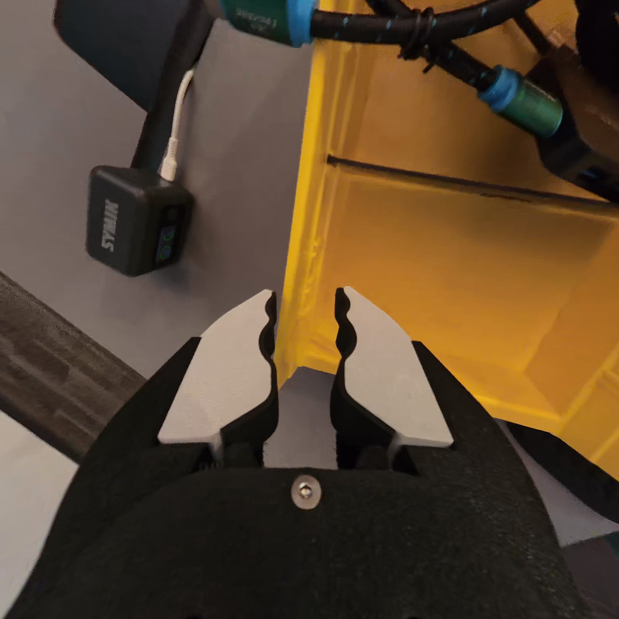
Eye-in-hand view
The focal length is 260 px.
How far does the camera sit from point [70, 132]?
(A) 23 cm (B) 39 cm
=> (A) 23 cm
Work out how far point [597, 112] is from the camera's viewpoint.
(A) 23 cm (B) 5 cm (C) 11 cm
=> (C) 11 cm
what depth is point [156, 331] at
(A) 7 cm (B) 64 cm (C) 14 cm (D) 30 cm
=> (D) 30 cm
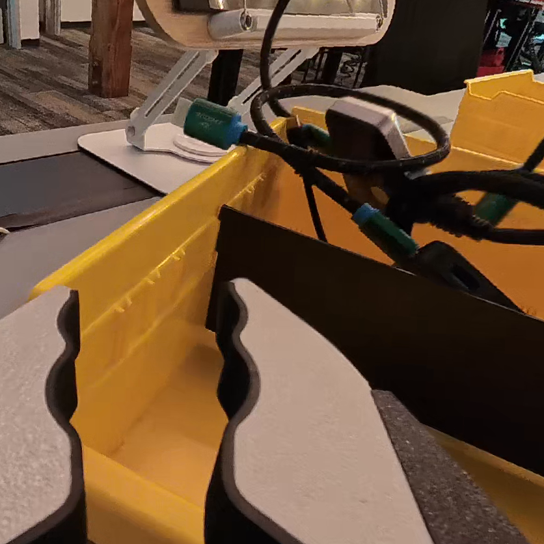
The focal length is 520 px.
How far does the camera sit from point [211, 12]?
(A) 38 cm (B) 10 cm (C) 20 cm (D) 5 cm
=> (A) 38 cm
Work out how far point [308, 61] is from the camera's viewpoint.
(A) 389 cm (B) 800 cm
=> (A) 389 cm
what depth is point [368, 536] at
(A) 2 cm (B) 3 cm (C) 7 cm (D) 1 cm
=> (C) 7 cm
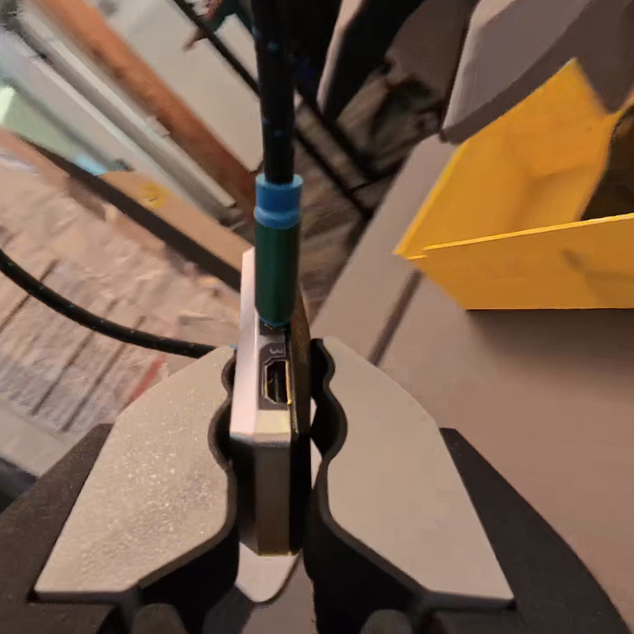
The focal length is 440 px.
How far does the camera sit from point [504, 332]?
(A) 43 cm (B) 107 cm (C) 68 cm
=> (A) 43 cm
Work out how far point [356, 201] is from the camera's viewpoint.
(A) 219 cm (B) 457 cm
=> (A) 219 cm
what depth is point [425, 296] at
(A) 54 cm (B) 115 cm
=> (A) 54 cm
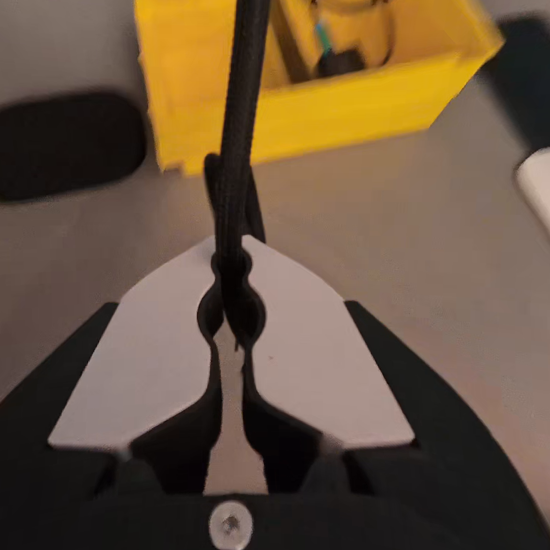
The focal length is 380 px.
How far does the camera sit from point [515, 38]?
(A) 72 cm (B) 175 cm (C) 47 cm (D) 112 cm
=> (C) 47 cm
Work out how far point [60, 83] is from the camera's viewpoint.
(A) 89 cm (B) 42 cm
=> (B) 42 cm
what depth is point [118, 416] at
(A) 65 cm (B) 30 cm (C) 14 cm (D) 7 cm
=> (D) 7 cm
